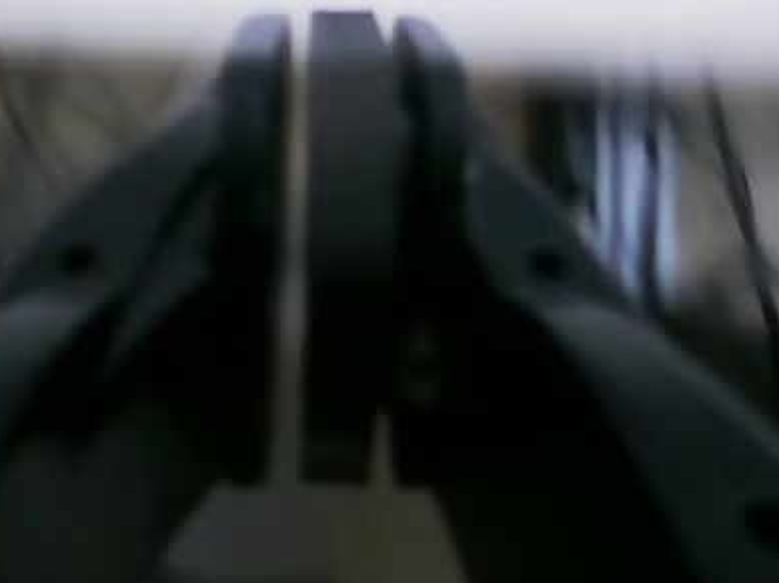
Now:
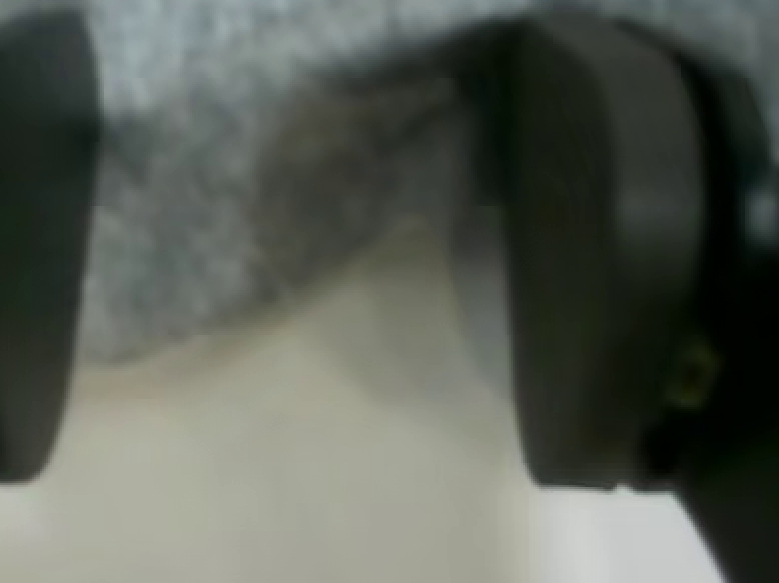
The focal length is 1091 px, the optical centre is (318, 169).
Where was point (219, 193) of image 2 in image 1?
out of view
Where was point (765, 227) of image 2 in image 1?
on the gripper
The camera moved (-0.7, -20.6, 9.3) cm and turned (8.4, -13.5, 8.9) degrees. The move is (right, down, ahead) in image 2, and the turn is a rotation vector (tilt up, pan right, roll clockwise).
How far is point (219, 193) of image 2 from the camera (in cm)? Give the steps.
Same point in image 1: out of view, so can't triangulate
Depth by eye ≈ 11.3 cm
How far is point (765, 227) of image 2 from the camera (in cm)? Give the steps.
Same point in image 1: it moves with the camera, so can't triangulate
Depth by eye ≈ 7.7 cm
